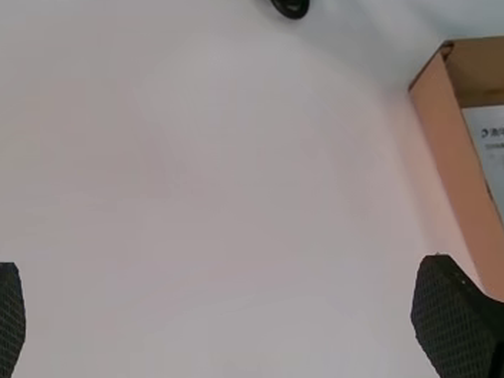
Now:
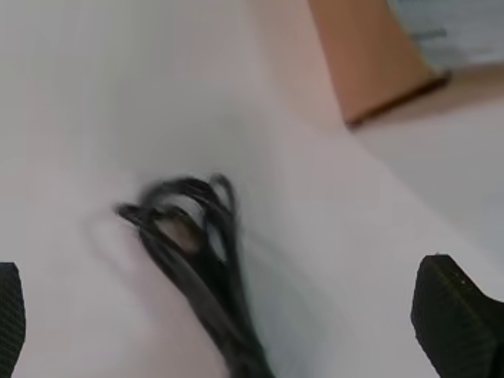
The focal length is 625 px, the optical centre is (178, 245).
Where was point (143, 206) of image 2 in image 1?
out of view
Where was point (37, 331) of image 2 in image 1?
out of view
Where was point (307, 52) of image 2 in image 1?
hidden
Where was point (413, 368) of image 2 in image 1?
out of view
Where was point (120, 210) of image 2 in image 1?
out of view
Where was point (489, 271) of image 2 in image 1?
out of view
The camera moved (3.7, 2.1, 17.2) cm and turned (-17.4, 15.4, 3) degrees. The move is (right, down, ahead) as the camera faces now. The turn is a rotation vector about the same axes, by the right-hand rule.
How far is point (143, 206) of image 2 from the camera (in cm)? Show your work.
Match in image 1: out of view, so can't triangulate
Estimated depth ~ 22.4 cm
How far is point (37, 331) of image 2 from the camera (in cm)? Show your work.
Match in image 1: out of view, so can't triangulate
Estimated depth ~ 20.9 cm
